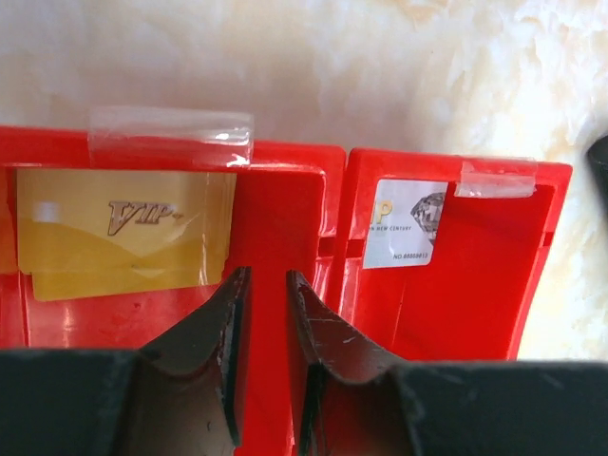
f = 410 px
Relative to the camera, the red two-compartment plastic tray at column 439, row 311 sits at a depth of 24.3 centimetres.
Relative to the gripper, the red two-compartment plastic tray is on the right.
